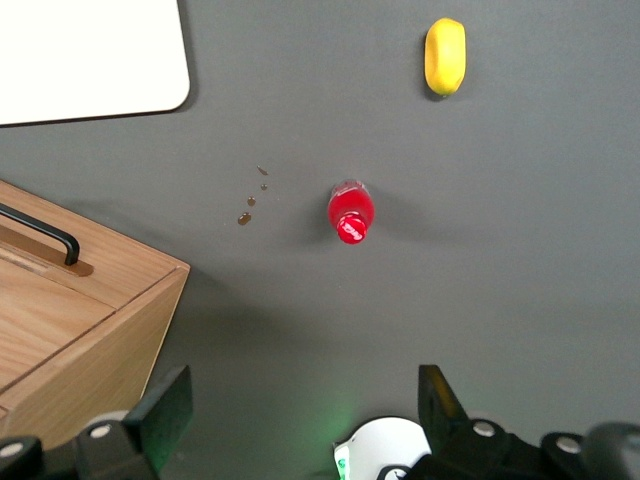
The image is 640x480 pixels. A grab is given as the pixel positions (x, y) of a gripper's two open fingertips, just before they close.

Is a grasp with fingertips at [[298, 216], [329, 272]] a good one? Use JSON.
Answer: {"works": false, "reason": "misses"}

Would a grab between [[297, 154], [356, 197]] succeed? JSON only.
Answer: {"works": false, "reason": "finger_hits_object"}

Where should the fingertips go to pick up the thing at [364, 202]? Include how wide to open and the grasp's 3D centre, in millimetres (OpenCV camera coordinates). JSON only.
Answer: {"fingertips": [[315, 218], [386, 219]], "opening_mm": 70, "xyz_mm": [26, -21, 379]}

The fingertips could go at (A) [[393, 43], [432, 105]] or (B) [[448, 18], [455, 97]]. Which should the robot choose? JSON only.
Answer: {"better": "B", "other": "slips"}

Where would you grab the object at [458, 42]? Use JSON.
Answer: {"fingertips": [[418, 62], [467, 57]]}

